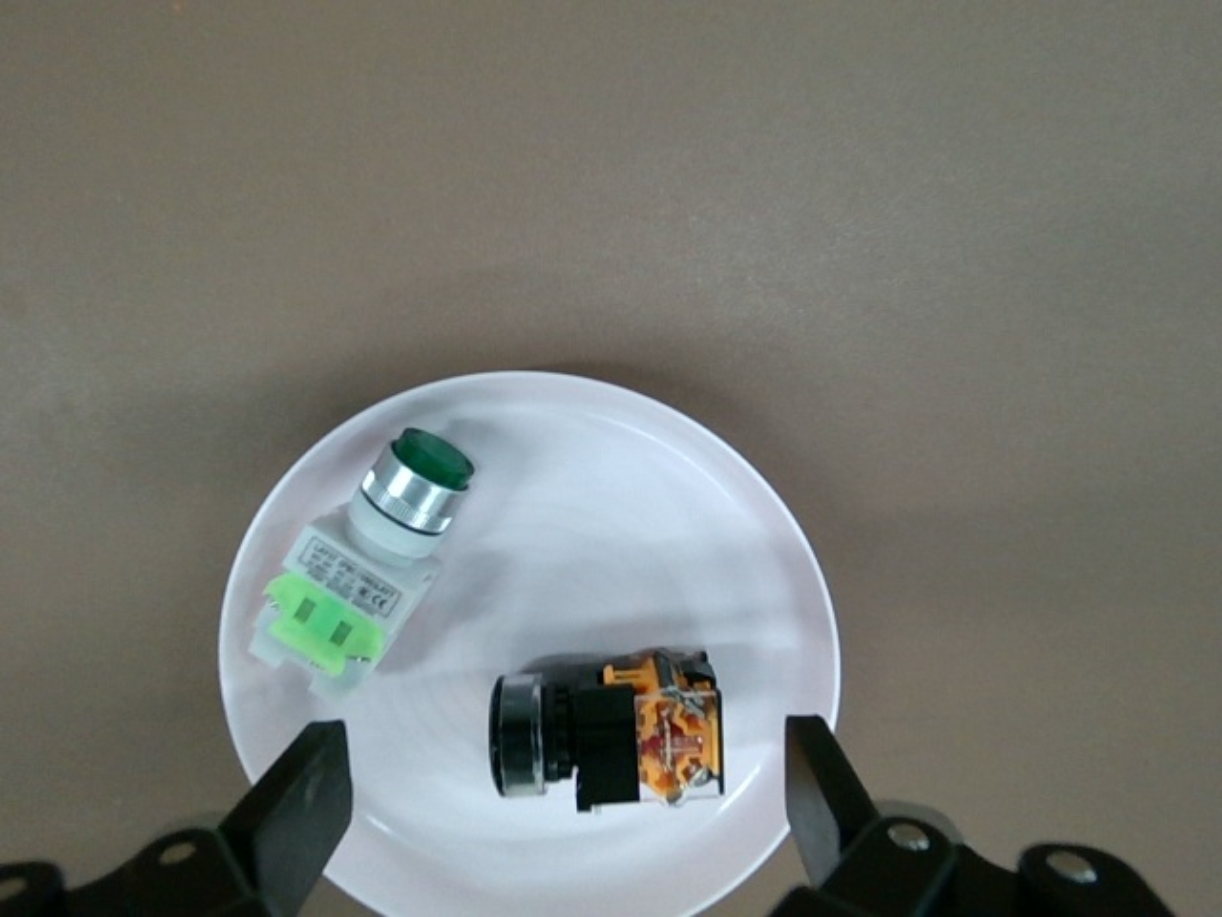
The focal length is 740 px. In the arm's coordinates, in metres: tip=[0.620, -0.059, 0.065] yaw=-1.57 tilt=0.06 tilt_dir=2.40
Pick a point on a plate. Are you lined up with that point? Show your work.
Plate: at (613, 533)
Where the gripper would land: (587, 615)
Error right in the image ≈ 0.008 m
Error up in the image ≈ 0.027 m
Image right, in the arm's axes = (cos(yaw), sin(yaw)) = (cos(-1.57), sin(-1.57)) = (0.001, -1.000)
Image up, in the arm's axes = (-sin(yaw), cos(yaw)) = (1.000, 0.001)
Move = error right × image right + error up × image up = 0.008 × (0.001, -1.000) + 0.027 × (1.000, 0.001) = (0.027, -0.008) m
New position = tip + move = (0.620, -0.059) + (0.027, -0.008) = (0.647, -0.067) m
Distance to move = √(0.027² + (-0.008)²) = 0.028 m
Lined up (within 0.02 m)? 0.028 ≥ 0.02, so no
